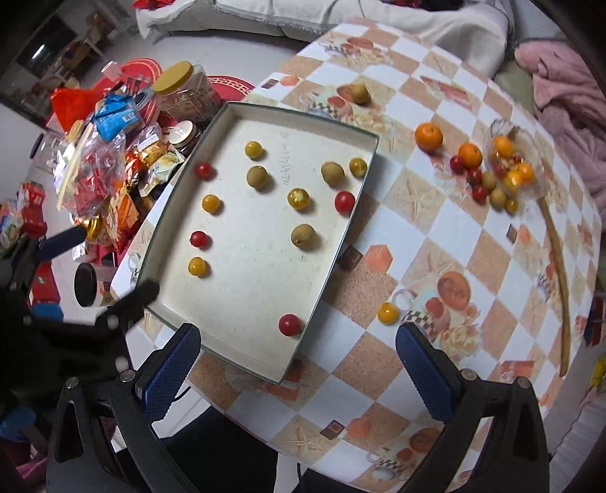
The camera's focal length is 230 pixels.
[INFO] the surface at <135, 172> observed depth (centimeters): 41.2
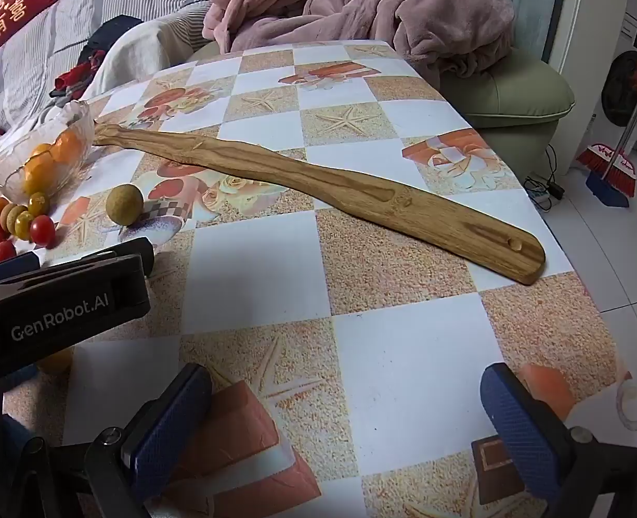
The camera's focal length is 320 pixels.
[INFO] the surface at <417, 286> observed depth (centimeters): 13.4
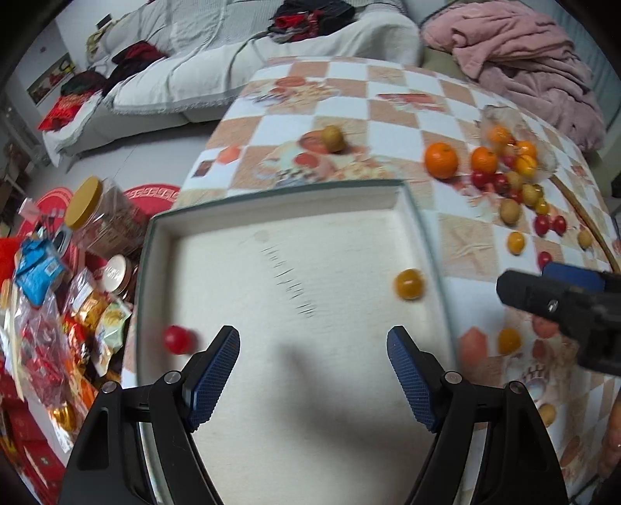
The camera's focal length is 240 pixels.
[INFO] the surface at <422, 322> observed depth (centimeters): 15.7
